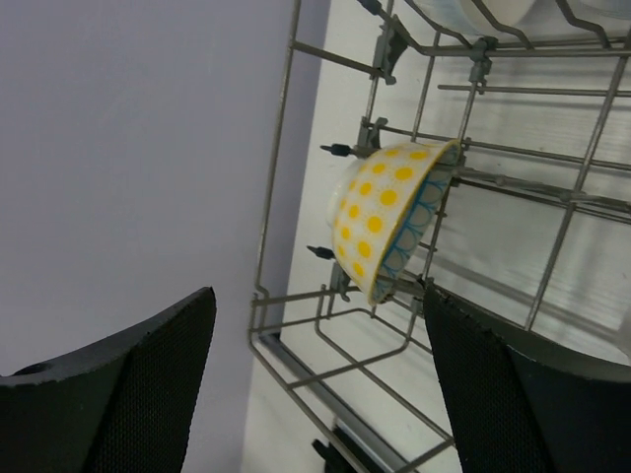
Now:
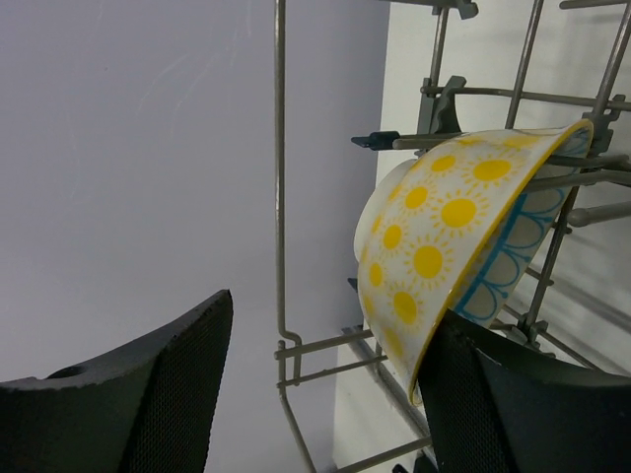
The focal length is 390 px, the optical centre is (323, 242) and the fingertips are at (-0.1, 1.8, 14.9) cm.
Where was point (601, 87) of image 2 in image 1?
[460, 131]
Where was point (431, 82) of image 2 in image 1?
[366, 119]
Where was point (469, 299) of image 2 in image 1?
[388, 257]
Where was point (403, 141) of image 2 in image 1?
[353, 150]
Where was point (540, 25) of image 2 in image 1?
[427, 97]
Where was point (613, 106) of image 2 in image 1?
[466, 143]
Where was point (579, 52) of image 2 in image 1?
[447, 115]
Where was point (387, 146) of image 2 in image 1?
[344, 153]
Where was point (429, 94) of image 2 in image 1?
[365, 126]
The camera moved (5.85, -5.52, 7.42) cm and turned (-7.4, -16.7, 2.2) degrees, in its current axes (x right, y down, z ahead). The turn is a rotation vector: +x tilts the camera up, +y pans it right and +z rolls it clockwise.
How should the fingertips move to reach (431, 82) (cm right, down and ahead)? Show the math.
In image 1: (366, 119)
Lens distortion: small
Without the rotation = (366, 119) rotated by (7.4, 16.7, -2.2) degrees = (488, 44)
Parallax in x = 488 − 431 = 57 px
Pixels from centre = 488 − 323 = 165 px
Depth = (focal length × move right − pixels from centre × move ahead) / parallax = (390 × 5.85 − 165 × 7.42) / 57 = (2281.5 − 1224.3) / 57 = 1057.2 / 57 = 18.5 cm
Right of the camera = (x − centre x) × depth / focal length = (431 − 323) × 18.5 / 390 = 5.1 cm
Down from the camera = (y − centre y) × depth / focal length = (82 − 242) × 18.5 / 390 = -7.6 cm
Offset = (right, down, depth) − fingertips = (5.1, -7.6, 18.5) − (-0.1, 1.8, 14.9) = (5.2, -9.4, 3.6) cm
Between the fingers? no
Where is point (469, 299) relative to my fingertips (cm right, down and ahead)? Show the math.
In image 1: (388, 257)
Lens distortion: small
Without the rotation = (388, 257) rotated by (7.4, 16.7, -2.2) degrees = (515, 200)
Parallax in y = 200 − 299 = -99 px
Pixels from centre = 200 − 242 = -42 px
Depth = (focal length × move down − pixels from centre × move ahead) / parallax = (390 × (-5.52) − (-42) × 7.42) / (-99) = (-2152.8 − (-311.64)) / (-99) = -1841.16 / (-99) = 18.6 cm
Right of the camera = (x − centre x) × depth / focal length = (469 − 323) × 18.6 / 390 = 7.0 cm
Down from the camera = (y − centre y) × depth / focal length = (299 − 242) × 18.6 / 390 = 2.7 cm
Offset = (right, down, depth) − fingertips = (7.0, 2.7, 18.6) − (-0.1, 1.8, 14.9) = (7.1, 0.9, 3.7) cm
Between the fingers? no
